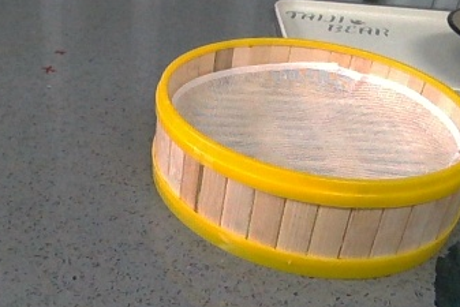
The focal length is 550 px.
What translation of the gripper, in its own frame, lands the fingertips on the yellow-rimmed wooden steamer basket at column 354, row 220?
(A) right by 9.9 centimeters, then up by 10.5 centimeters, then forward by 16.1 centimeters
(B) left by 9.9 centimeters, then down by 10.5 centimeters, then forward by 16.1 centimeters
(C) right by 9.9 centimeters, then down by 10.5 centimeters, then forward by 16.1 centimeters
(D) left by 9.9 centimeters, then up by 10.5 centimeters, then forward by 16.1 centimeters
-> (C)
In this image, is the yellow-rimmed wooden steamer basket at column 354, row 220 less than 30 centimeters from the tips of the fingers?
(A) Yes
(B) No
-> (A)
